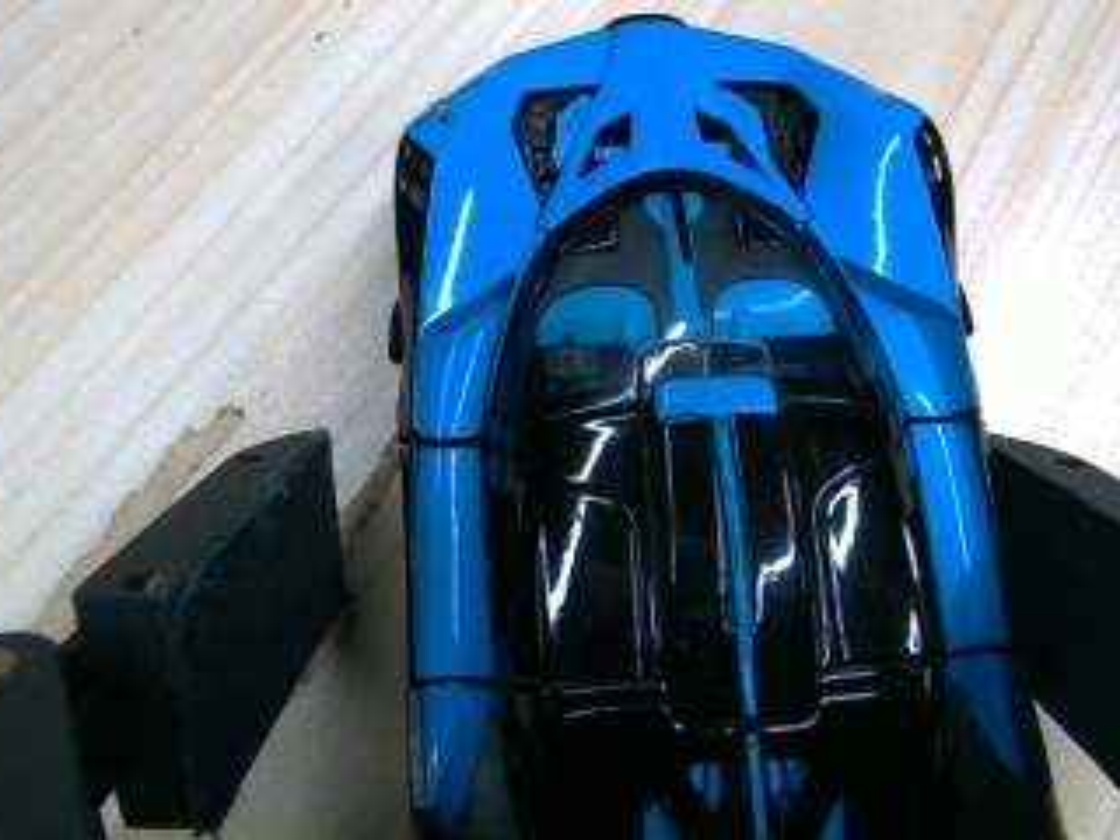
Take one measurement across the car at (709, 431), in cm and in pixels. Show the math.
True size ≈ 5.9 cm
Edge pixels: (405, 446), (978, 419)
Apparent size = √((978 − 405)² + (446 − 419)²) = 574 px
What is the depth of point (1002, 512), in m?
0.08
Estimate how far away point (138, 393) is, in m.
0.11
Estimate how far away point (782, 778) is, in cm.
6.3
